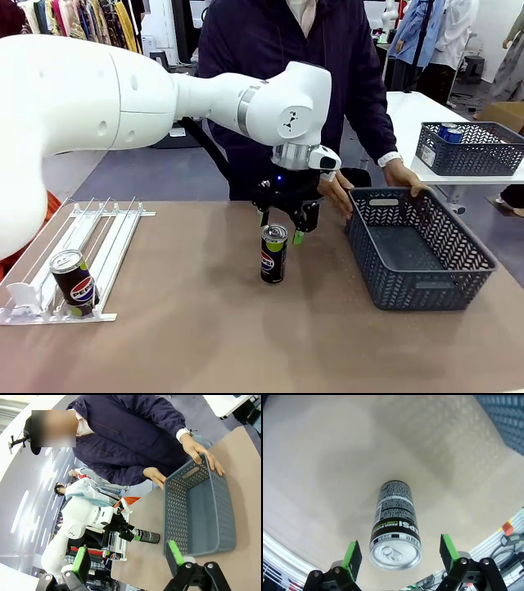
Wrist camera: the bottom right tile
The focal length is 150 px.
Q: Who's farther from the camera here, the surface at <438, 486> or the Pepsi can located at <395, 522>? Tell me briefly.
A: The surface at <438, 486>.
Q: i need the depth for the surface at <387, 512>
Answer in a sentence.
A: That's 155 millimeters.
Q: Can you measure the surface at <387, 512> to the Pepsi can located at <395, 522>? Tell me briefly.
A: About 18 millimeters.
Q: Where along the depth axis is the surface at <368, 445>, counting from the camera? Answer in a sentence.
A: It's about 219 millimeters away.
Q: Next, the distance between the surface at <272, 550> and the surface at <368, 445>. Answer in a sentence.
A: It comes to 487 millimeters.
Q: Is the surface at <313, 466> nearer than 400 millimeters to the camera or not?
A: yes
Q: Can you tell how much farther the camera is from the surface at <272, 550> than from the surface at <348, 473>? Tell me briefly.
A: By about 120 millimeters.
